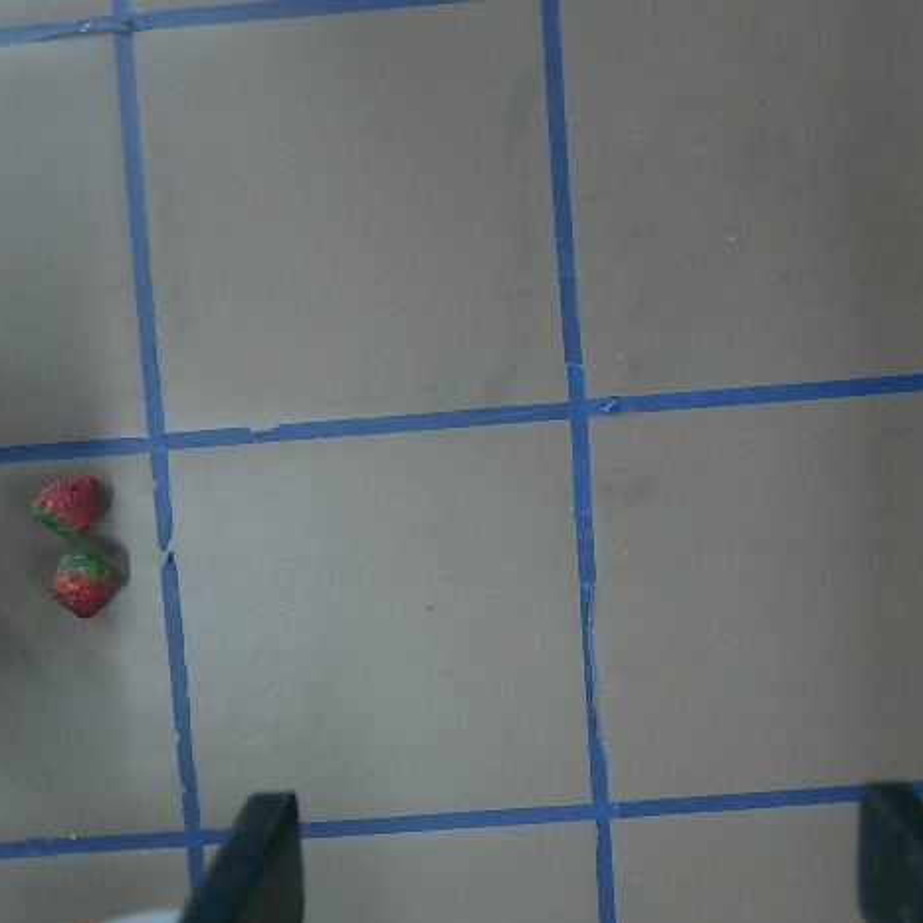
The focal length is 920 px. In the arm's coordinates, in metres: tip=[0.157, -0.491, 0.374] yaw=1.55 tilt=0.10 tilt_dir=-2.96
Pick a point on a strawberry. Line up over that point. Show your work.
Strawberry: pixel (86, 585)
Where the gripper would land: (546, 576)
Offset right in the picture ≈ -0.254 m
Offset up in the picture ≈ 0.003 m
Picture right, in the arm's axes = (cos(yaw), sin(yaw)) = (cos(1.55), sin(1.55)) = (0.021, 1.000)
Picture up, in the arm's axes = (-sin(yaw), cos(yaw)) = (-1.000, 0.021)
Move = offset right * picture right + offset up * picture up = -0.254 * (0.021, 1.000) + 0.003 * (-1.000, 0.021) = (-0.008, -0.254) m
New position = tip + move = (0.157, -0.491) + (-0.008, -0.254) = (0.149, -0.745) m
Distance to move = sqrt((-0.008)^2 + (-0.254)^2) = 0.254 m
Lined up already (within 0.02 m)? 0.254 >= 0.02, so no
